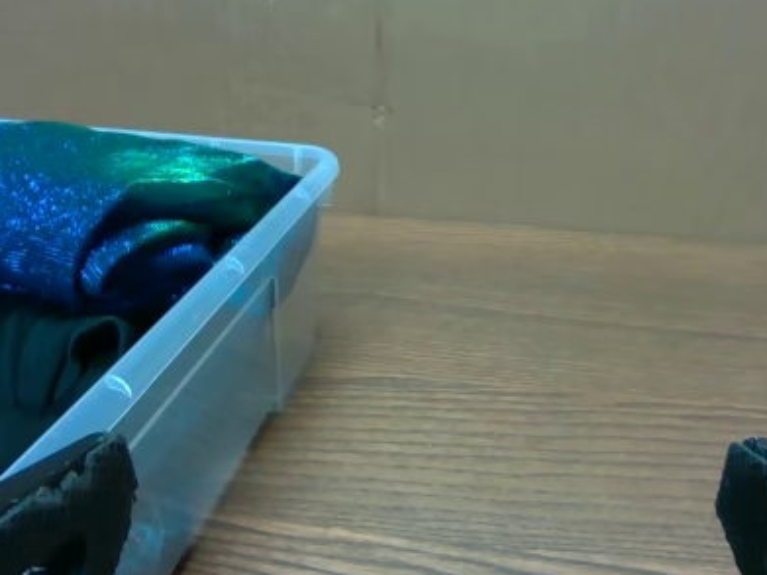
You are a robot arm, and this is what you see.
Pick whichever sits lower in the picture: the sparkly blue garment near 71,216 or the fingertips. The fingertips
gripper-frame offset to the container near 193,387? 0.092 meters to the left / 0.086 meters down / 0.130 meters forward
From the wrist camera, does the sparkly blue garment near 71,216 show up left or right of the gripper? Left
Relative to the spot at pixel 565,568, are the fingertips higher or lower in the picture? Higher
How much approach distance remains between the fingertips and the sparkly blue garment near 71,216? 0.164 meters
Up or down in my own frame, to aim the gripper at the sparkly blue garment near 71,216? Down
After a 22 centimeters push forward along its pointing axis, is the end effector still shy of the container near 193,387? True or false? False
